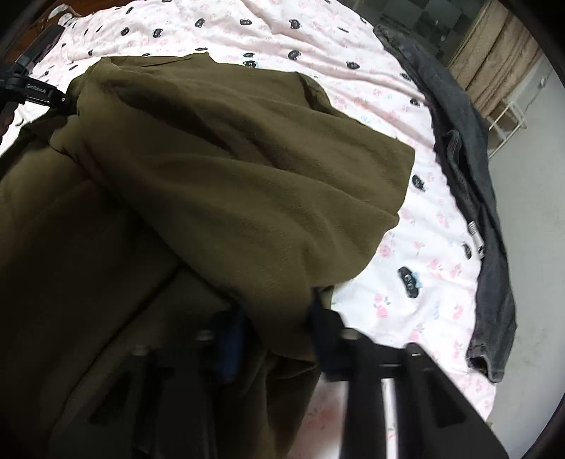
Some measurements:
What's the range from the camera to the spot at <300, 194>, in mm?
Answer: 125
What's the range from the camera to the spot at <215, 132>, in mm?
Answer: 135
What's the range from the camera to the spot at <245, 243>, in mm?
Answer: 108
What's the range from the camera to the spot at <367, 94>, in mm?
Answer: 340
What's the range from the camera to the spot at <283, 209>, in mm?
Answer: 121
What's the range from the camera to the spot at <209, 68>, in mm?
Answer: 246
